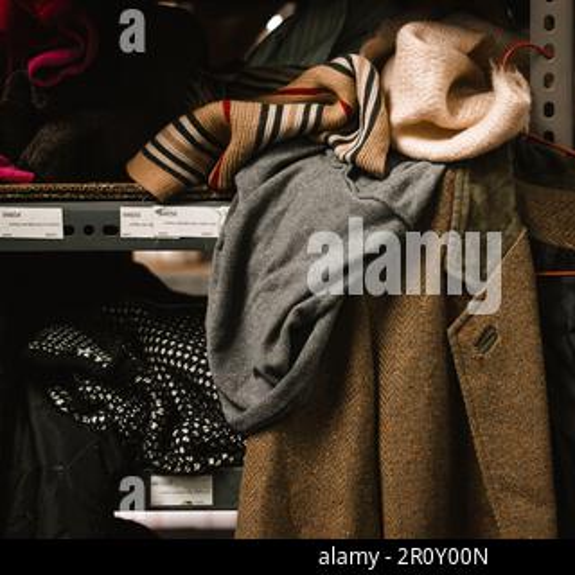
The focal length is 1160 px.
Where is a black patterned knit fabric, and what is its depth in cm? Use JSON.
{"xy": [141, 383], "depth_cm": 121.6}
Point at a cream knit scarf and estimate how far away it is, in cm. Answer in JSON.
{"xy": [451, 94], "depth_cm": 115.6}
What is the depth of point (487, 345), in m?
1.131
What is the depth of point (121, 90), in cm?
119.9
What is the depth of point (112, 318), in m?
1.277
